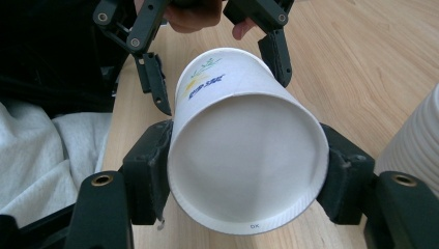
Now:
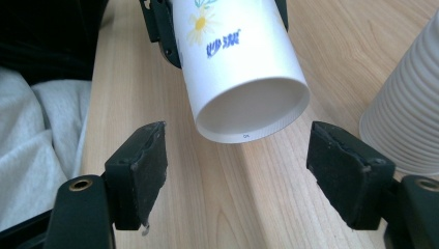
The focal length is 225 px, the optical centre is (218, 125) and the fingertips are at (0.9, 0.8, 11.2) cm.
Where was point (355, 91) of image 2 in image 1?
[363, 141]
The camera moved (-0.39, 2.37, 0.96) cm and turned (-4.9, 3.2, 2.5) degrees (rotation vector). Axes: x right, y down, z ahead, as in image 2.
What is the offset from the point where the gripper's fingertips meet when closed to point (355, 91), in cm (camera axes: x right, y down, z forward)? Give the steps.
Same point in image 1: (363, 141)
Lens distortion: small
Without the rotation = (363, 141) rotated by (4.9, -3.2, -2.5) degrees = (346, 116)
Parallax in y = 116 - 91 = 25 px
Pixels from centre = 116 - 125 = -9 px
Depth = (focal length · move down - pixels from centre · move ahead) / parallax = (225 · 2.37 - (-9) · 0.96) / 25 = (533.25 - (-8.64)) / 25 = 541.89 / 25 = 21.7 cm
Right of the camera = (x - centre x) · depth / focal length = (355 - 218) · 21.7 / 225 = 13.2 cm
Down from the camera = (y - centre y) · depth / focal length = (91 - 125) · 21.7 / 225 = -3.3 cm
Offset = (right, down, depth) - fingertips = (13.2, -3.3, 21.7) - (0.9, 0.8, 11.2) = (12.3, -4.1, 10.5) cm
If I closed now, would that point be between the fingertips? no
